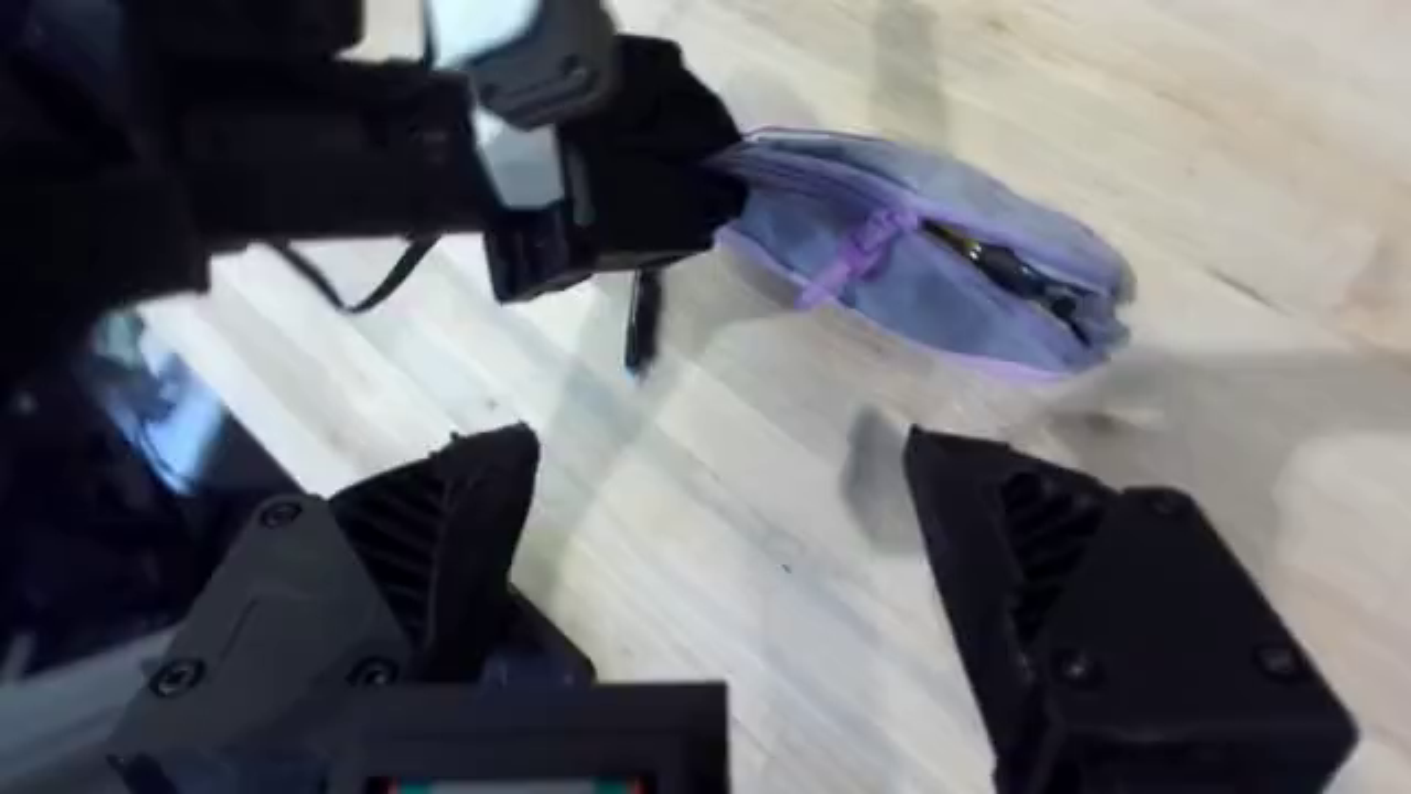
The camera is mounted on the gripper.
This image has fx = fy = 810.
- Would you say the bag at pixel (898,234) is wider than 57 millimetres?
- Yes
